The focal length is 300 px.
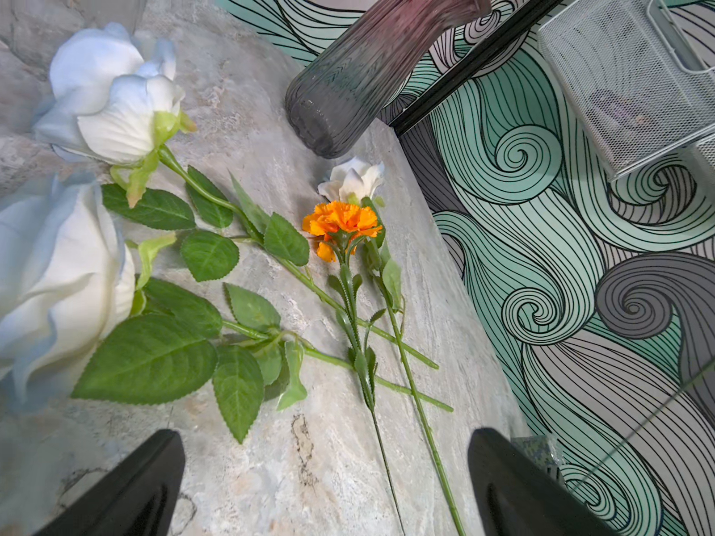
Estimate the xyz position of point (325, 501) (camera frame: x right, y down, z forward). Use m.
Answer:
(-0.023, 0.150, 0.202)

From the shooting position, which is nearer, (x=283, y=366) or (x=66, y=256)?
(x=66, y=256)

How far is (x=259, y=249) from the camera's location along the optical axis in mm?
247

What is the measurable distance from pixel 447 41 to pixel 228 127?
0.54 m

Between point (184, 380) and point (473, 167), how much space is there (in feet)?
2.35

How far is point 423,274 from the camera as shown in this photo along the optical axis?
1.669ft

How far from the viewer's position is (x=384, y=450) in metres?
0.27

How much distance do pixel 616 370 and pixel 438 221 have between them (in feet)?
1.38

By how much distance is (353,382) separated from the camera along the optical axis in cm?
27.1

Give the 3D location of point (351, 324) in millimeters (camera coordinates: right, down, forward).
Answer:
(-8, 50, 286)

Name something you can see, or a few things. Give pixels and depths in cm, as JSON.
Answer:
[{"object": "roses", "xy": [36, 287], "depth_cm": 8.2}]

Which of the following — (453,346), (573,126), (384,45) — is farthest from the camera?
(573,126)

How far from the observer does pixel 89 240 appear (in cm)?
9.4

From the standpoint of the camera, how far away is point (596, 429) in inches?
24.30

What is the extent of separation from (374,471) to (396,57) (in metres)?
0.38

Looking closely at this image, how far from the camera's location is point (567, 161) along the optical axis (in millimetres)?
620

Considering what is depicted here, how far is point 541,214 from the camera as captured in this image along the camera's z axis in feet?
2.12

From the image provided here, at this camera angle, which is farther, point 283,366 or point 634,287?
point 634,287
